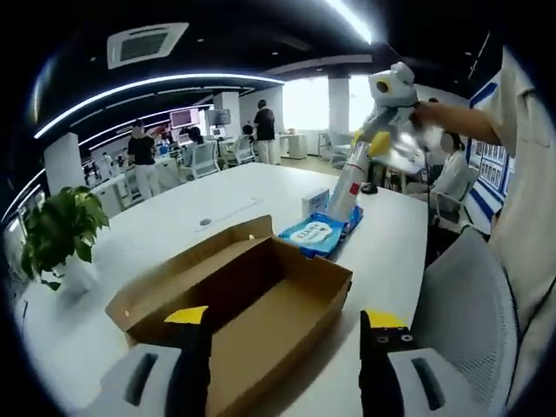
1. Which one is deeper in the image, the spot at (215, 286) or the open shoe box located at (252, 300)?
That's the open shoe box located at (252, 300).
2. Which one is deeper in the image, the spot at (268, 111) or the bottle located at (346, 187)?
That's the spot at (268, 111).
3. Which one is deeper in the image, the spot at (182, 269) or the spot at (273, 102)?
That's the spot at (273, 102).
4. Which one is deeper in the image, the spot at (236, 168) or the spot at (130, 246)?
That's the spot at (236, 168).
5. If you stretched a string from the bottle located at (346, 187) straight to the open shoe box located at (252, 300), how long would it be? Round it.
I get 0.24 meters.
